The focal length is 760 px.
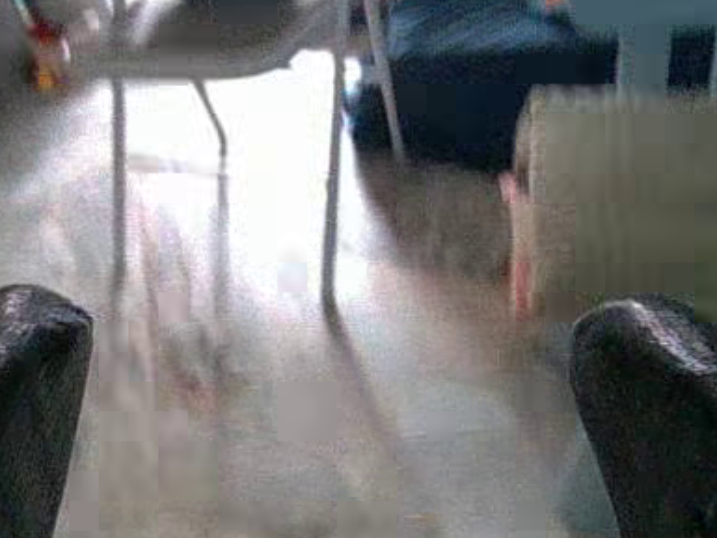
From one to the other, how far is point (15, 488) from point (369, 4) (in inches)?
47.39

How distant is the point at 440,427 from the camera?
39.21 inches

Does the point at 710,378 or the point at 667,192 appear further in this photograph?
the point at 667,192

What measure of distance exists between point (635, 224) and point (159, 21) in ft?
2.477

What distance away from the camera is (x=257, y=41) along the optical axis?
99.5cm

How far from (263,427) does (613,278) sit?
55.5cm

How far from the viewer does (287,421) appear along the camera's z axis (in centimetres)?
102.6

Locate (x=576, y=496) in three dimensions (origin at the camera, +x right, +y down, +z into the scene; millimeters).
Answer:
(237, 249, 852)

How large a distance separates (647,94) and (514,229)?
0.215m

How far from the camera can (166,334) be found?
46.34 inches

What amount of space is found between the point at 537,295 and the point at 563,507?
1.156ft

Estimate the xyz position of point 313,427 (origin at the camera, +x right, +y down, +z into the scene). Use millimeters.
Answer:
(-61, 213, 1016)

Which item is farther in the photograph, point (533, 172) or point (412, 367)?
point (412, 367)

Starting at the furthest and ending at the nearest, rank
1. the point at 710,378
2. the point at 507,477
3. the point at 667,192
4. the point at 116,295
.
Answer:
the point at 116,295, the point at 507,477, the point at 667,192, the point at 710,378

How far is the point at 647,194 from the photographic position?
66.4 cm

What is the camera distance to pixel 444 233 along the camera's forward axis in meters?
1.283

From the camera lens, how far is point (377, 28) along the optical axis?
4.044 ft

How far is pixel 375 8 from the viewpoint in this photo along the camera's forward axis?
47.41 inches

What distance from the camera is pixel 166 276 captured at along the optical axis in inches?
50.52

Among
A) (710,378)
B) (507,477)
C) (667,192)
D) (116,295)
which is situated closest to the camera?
(710,378)

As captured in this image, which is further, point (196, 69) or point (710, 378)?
point (196, 69)

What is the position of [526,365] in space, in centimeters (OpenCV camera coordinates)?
(22.5, 13.2, 105.5)

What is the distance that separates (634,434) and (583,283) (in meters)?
0.564
